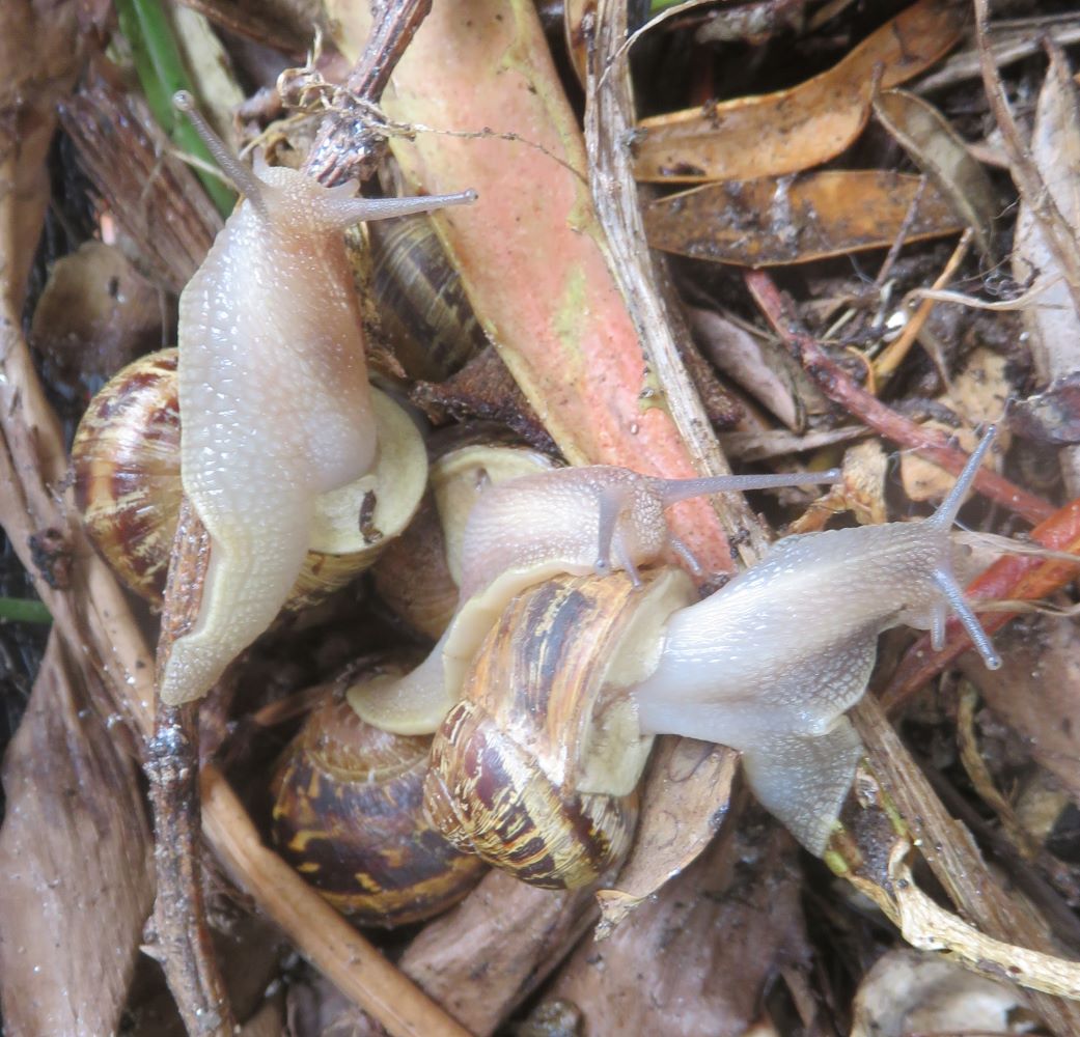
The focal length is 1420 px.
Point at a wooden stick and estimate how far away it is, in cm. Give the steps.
Location: (877, 408)
Endpoints: (745, 276), (1032, 523)
Apparent size = sqrt((1032 - 745)^2 + (523 - 276)^2) = 379 px
True size ≈ 3.5 cm
Distance = focal length * true size / apparent size = 1420 * 3.5 / 379 = 13.1 cm
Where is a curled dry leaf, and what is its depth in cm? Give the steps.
Location: (798, 217)
Endpoints: (644, 226), (949, 206)
Apparent size = sqrt((949 - 644)^2 + (226 - 206)^2) = 306 px
True size ≈ 2.9 cm
Distance = focal length * true size / apparent size = 1420 * 2.9 / 306 = 13.5 cm
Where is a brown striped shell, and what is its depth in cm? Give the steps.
Location: (153, 485)
Endpoints: (72, 459), (412, 514)
Apparent size = sqrt((412 - 72)^2 + (514 - 459)^2) = 344 px
True size ≈ 3.4 cm
Distance = focal length * true size / apparent size = 1420 * 3.4 / 344 = 14.0 cm
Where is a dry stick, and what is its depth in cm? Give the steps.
Location: (184, 808)
Endpoints: (184, 498), (192, 1033)
Apparent size = sqrt((192 - 184)^2 + (1033 - 498)^2) = 535 px
True size ≈ 5.1 cm
Distance = focal length * true size / apparent size = 1420 * 5.1 / 535 = 13.5 cm
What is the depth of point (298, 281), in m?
0.130
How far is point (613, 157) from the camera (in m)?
0.132
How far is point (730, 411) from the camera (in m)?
0.134
